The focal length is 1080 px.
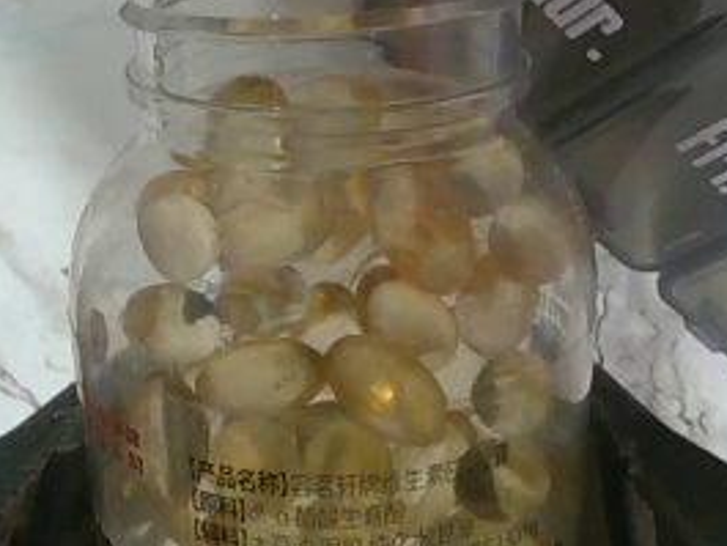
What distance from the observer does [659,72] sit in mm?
116

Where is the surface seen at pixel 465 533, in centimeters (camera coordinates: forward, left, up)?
(9.3, -0.9, -2.2)

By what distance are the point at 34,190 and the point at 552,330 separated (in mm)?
109

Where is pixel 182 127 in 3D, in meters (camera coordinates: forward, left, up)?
(0.091, 0.015, 0.012)

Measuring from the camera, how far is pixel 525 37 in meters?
0.115

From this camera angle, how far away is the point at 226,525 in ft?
0.300

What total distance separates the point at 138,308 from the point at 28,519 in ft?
0.063

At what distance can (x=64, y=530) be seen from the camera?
9.0cm

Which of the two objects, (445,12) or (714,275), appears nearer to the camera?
(445,12)

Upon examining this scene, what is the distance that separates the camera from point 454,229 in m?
0.090

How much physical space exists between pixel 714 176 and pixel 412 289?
2.17 inches

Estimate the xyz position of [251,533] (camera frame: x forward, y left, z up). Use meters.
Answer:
(0.091, 0.009, -0.021)

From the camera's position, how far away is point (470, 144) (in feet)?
0.300

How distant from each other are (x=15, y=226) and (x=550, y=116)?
0.101 metres

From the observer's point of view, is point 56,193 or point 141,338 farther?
point 56,193

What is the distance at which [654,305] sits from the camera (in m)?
0.181

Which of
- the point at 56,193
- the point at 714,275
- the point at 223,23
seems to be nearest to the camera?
the point at 223,23

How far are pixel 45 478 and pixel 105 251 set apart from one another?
0.021 metres

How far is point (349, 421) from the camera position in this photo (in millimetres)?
88

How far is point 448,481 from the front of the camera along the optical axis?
0.091 meters

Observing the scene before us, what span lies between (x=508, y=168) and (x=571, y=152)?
35 millimetres

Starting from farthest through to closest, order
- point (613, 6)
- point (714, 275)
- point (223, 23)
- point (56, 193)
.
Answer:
point (56, 193), point (714, 275), point (613, 6), point (223, 23)
